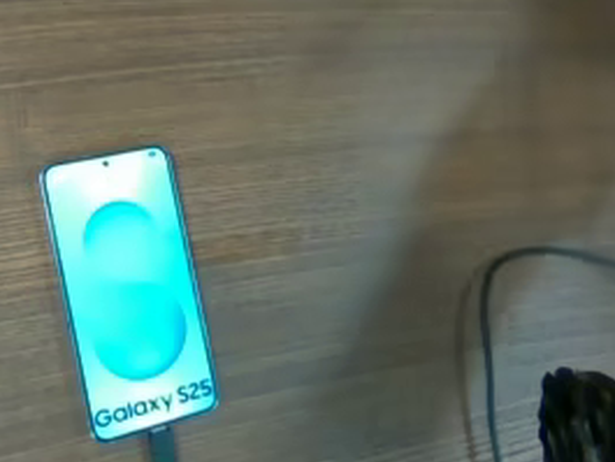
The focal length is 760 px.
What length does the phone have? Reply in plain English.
At its longest, the phone measures roughly 14.2 centimeters.
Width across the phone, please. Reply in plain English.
In reality, the phone is 7.0 centimeters wide.
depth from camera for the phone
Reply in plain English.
The phone is at a depth of 40.0 centimeters.
